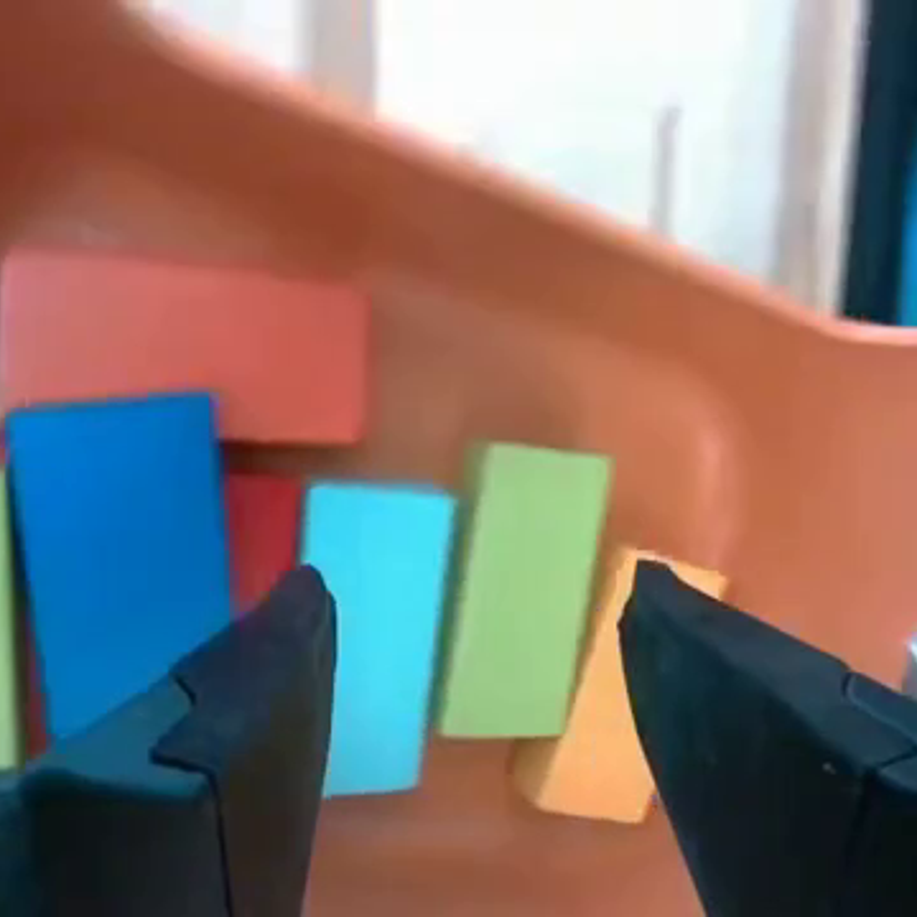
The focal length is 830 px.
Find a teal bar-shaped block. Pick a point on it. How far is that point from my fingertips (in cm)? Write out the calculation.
Where the fingertips would meet: at (475, 610), depth ≈ 11.0 cm
Teal bar-shaped block: at (378, 526), depth ≈ 14.5 cm
Ahead = object depth - fingertip depth = 14.5 - 11.0 = 3.5 cm
Right of the fingertips ≈ -1.4 cm
Down from the fingertips ≈ -0.9 cm
Distance = √(ahead² + right² + down²) = √(3.5² + (-1.4)² + (-0.9)²) = 3.9 cm
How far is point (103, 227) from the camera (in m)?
0.141
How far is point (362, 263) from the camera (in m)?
0.157
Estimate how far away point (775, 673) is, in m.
0.074
